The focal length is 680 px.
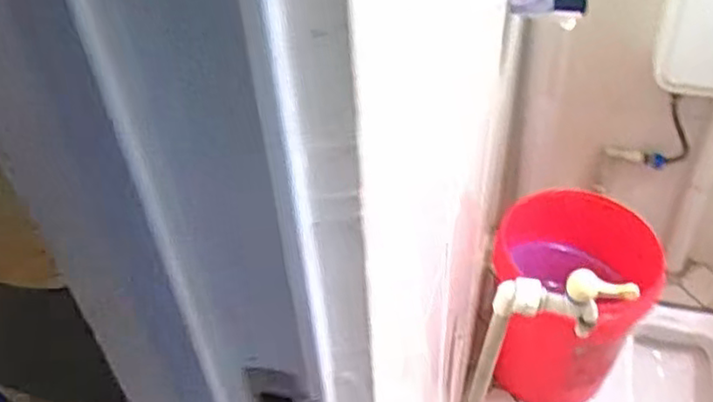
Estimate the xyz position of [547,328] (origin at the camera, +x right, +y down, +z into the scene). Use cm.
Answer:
(33.8, 22.4, 117.3)

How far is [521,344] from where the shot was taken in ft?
3.943

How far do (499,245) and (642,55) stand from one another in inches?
18.25

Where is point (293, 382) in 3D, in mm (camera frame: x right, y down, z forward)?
(-29, 86, 328)

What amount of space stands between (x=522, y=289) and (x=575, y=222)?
1.774 feet

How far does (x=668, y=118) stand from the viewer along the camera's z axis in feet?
4.326

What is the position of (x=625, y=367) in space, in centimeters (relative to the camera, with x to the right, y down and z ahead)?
(60.6, 37.5, 147.9)

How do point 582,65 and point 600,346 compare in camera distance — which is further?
point 582,65

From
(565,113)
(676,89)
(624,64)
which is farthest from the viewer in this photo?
(565,113)

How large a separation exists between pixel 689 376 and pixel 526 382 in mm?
436

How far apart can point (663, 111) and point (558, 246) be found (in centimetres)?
37.1

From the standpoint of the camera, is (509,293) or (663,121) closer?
(509,293)

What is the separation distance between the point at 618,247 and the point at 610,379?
405mm

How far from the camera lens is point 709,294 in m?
1.505

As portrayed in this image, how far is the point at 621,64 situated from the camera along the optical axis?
1302 millimetres

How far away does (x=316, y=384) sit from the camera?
32.6 centimetres

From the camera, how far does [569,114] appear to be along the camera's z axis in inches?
56.63

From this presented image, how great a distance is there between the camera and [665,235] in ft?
4.904

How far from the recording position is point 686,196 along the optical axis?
1413mm

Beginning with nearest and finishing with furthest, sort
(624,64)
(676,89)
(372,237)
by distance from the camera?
(372,237), (676,89), (624,64)

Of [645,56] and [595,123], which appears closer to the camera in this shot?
[645,56]

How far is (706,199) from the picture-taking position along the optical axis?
4.632 feet

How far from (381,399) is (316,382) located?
549 mm
